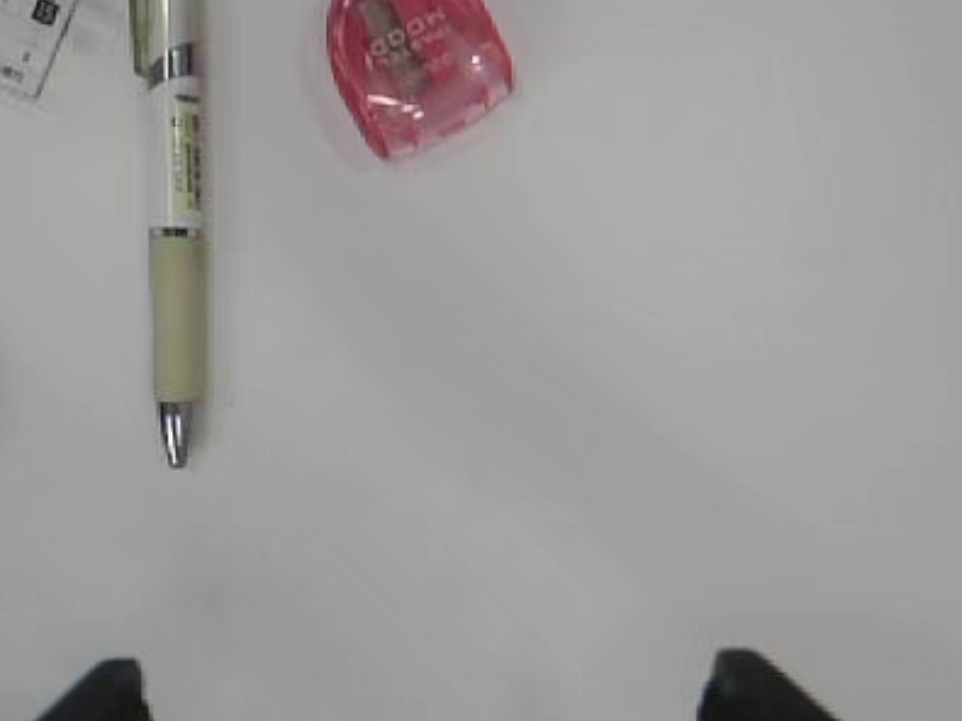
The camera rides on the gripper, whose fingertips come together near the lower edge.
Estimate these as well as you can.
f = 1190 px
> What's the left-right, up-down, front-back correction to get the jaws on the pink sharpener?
Head 0.4 centimetres right, 4.2 centimetres up and 17.7 centimetres forward.
